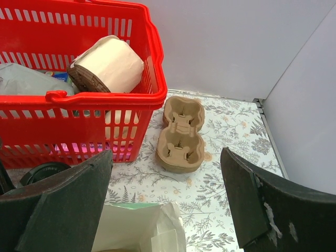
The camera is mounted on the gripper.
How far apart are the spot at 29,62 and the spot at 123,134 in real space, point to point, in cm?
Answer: Taking depth into account, the spot at 29,62 and the spot at 123,134 are 35.8 centimetres apart.
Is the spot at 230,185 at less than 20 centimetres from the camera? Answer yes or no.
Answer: Yes
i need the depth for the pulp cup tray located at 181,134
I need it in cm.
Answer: The pulp cup tray located at 181,134 sits 49.1 centimetres from the camera.
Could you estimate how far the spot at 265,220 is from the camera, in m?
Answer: The spot at 265,220 is at a depth of 0.083 metres.
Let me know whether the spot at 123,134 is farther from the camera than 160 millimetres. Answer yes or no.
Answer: Yes
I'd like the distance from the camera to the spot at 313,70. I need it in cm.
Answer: The spot at 313,70 is at a depth of 53.4 centimetres.
